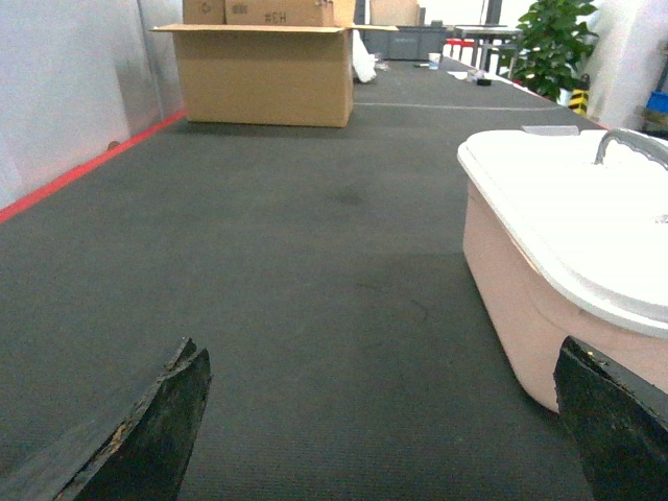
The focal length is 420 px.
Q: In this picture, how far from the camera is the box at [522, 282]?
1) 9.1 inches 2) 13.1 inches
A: 2
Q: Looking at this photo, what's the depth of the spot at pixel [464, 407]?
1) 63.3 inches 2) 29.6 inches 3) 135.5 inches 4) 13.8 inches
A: 4
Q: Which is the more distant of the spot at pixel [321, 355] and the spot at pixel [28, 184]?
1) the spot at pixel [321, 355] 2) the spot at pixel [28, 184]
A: 2
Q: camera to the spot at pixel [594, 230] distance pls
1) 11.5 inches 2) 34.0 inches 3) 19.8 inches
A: 1
